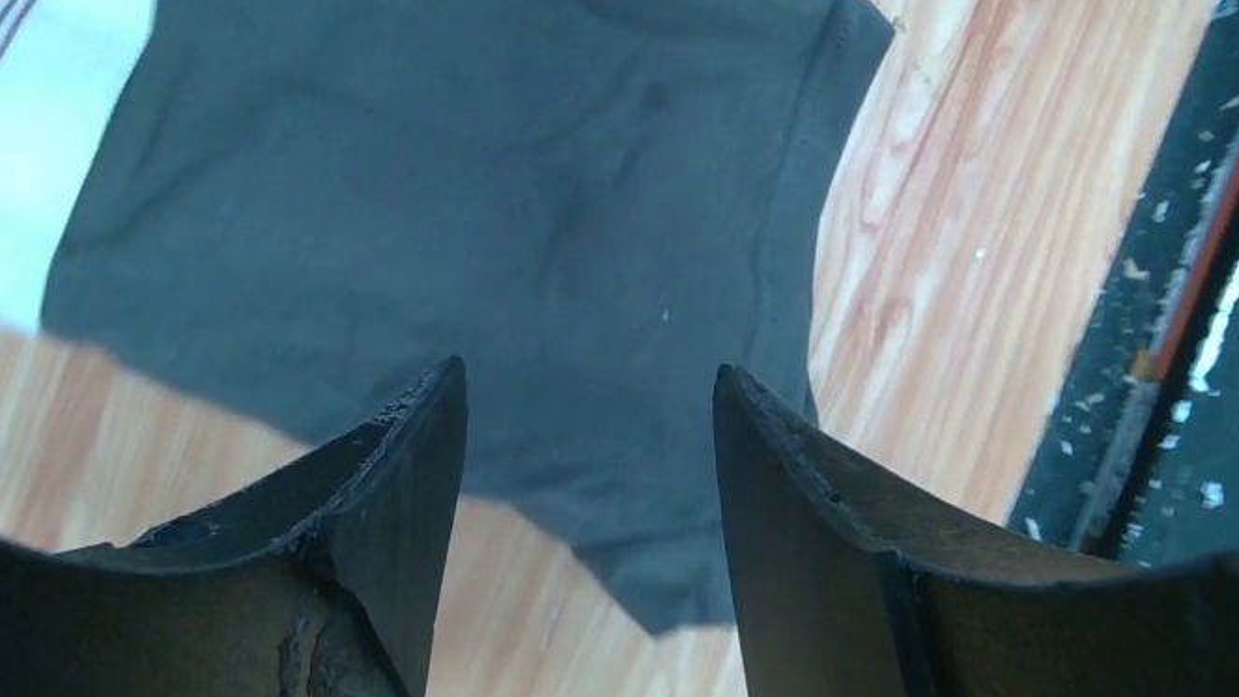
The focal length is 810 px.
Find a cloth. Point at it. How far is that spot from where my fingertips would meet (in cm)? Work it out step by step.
Where the fingertips would meet: pixel (590, 382), depth ≈ 14.9 cm
Cloth: pixel (458, 126), depth ≈ 21.8 cm
Forward = object depth − fingertip depth = 21.8 − 14.9 = 6.9 cm
Right of the fingertips ≈ -3.6 cm
Down from the fingertips ≈ -6.1 cm
Straight-line distance = √(forward² + right² + down²) = √(6.9² + (-3.6)² + (-6.1)²) = 9.9 cm
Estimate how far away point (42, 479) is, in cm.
22.4
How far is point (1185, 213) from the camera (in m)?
0.26
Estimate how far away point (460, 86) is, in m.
0.22
